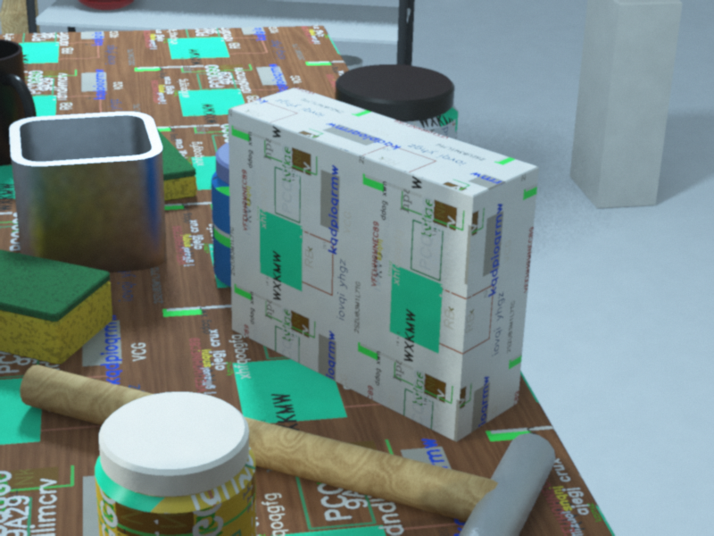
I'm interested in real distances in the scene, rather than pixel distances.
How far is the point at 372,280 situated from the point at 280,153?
9.8cm

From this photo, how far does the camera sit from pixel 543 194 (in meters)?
3.243

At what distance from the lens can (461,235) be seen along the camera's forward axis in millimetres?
738

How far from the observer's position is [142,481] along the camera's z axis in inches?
23.22

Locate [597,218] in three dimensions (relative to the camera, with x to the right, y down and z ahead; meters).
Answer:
(0.559, -0.115, 3.122)

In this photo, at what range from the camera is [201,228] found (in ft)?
3.467

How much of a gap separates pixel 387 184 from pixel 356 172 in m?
0.024

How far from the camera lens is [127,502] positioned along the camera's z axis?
596 millimetres

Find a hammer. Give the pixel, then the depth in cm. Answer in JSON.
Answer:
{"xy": [343, 461], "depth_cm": 73.5}

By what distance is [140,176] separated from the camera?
95.6cm

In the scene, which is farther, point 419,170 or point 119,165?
point 119,165

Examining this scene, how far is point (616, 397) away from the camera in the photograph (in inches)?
94.84

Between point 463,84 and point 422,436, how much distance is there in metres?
3.257

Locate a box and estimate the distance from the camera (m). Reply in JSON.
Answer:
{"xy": [381, 255], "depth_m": 0.787}

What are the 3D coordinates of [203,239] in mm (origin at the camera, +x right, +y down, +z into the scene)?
(-119, -22, 1038)

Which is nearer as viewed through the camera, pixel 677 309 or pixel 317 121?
pixel 317 121

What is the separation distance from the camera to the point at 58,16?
2.475m

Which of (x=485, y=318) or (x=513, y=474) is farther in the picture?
(x=485, y=318)

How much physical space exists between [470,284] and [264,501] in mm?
165
